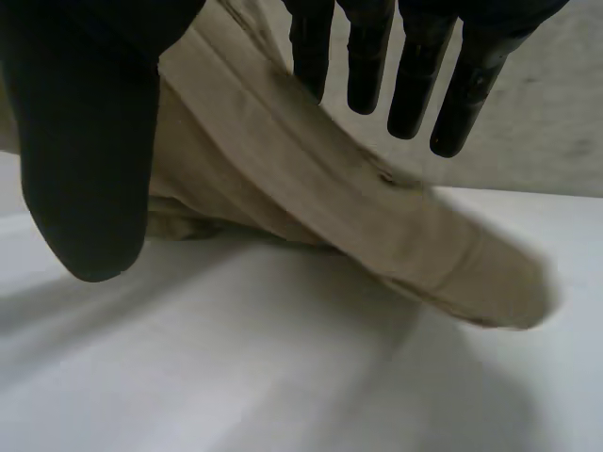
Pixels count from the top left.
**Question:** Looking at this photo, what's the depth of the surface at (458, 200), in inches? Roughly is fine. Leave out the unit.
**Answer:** 22

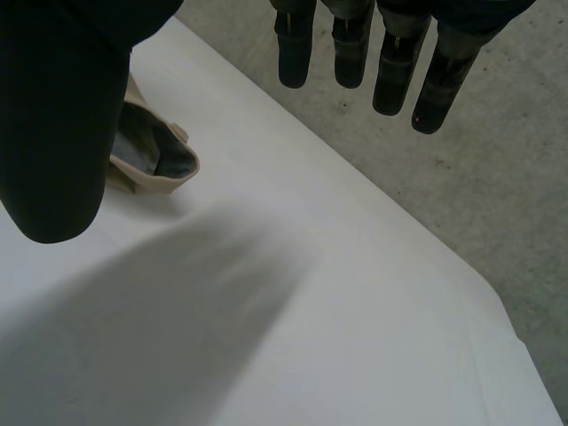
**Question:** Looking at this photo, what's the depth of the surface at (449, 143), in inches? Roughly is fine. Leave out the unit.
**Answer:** 24

